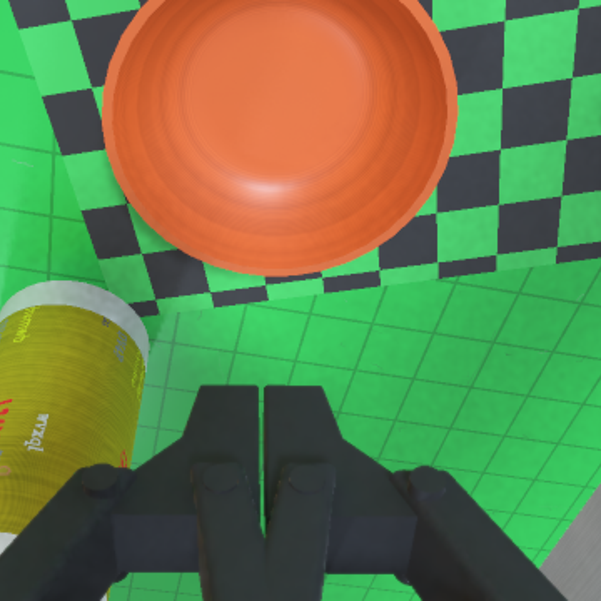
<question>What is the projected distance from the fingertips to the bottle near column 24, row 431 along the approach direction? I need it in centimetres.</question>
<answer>~8.0 centimetres</answer>
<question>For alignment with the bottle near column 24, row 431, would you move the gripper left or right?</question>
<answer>left</answer>
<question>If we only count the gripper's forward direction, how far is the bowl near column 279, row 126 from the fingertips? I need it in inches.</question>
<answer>~5.9 inches</answer>
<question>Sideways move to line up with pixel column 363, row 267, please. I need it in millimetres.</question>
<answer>41 millimetres to the right</answer>
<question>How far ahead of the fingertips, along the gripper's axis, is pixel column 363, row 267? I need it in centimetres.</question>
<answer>~15.7 centimetres</answer>
